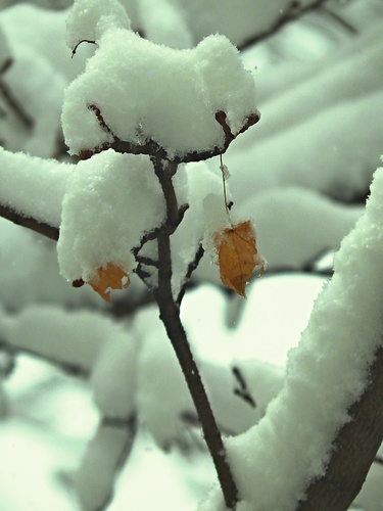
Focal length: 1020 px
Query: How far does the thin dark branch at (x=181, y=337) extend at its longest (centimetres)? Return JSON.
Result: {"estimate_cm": 25.5}
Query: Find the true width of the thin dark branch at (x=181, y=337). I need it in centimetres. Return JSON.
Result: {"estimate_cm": 1.1}
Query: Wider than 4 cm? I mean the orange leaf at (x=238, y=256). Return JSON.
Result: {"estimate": false}
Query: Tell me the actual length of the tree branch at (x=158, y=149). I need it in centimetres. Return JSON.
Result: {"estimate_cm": 11.1}
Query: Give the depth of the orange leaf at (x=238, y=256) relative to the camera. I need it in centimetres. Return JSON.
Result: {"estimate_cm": 67.1}
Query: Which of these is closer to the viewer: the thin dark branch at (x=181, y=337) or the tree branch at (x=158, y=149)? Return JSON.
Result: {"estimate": "tree branch"}
